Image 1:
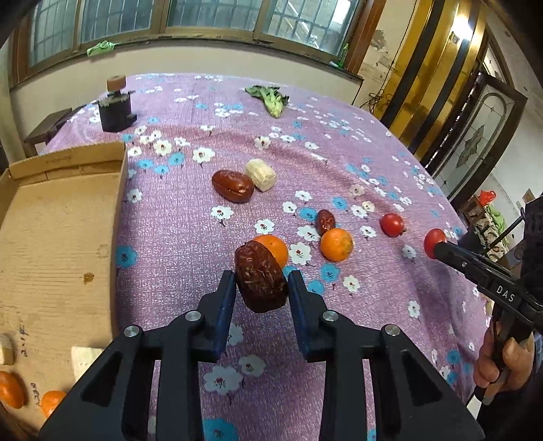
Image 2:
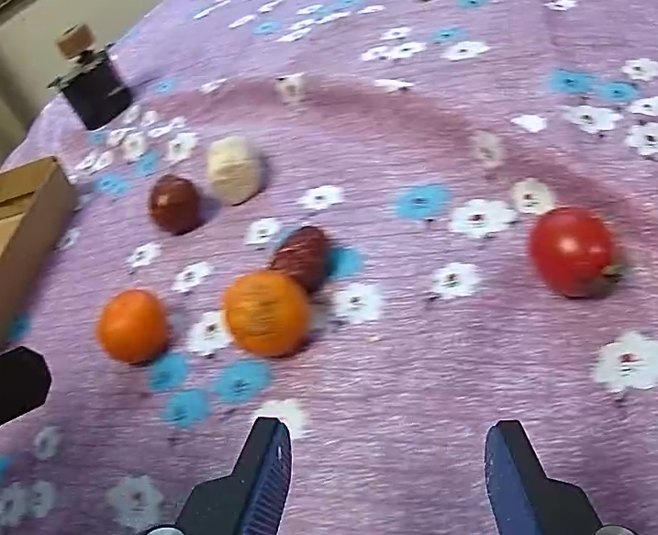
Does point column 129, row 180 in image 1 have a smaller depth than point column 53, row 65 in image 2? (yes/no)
yes

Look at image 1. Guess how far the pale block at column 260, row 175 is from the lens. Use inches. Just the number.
8.7

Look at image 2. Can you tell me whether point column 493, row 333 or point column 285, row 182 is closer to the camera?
point column 493, row 333

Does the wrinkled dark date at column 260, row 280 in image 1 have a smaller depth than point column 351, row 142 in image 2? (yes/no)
yes

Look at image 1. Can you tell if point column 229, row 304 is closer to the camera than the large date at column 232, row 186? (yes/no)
yes

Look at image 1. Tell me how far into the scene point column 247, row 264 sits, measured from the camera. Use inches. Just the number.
4.6

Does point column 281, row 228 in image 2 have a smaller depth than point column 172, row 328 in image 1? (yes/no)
no

